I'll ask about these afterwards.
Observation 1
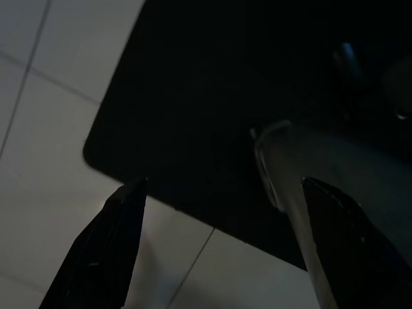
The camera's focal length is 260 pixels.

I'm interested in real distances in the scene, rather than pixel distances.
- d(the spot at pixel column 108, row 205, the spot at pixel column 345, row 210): 7.4 centimeters
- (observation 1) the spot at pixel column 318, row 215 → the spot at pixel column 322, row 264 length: 1.7 centimeters
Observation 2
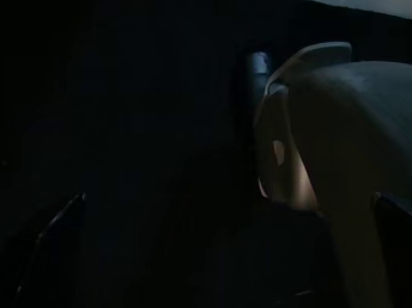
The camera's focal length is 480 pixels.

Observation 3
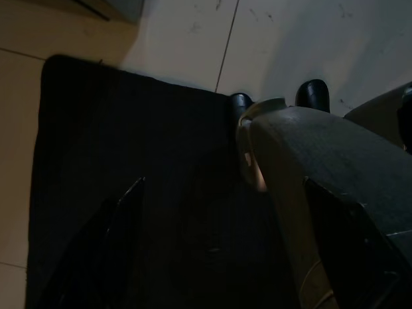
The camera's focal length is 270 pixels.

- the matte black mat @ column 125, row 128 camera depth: 62.1 centimeters
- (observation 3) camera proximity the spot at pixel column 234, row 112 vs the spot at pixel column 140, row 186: the spot at pixel column 140, row 186
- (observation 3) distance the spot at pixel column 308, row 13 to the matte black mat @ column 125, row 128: 48.4 centimeters
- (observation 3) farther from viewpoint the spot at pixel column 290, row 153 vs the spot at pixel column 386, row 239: the spot at pixel column 290, row 153
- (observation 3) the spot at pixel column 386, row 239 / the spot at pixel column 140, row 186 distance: 8.7 centimeters
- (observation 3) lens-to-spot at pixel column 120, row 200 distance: 8.9 centimeters
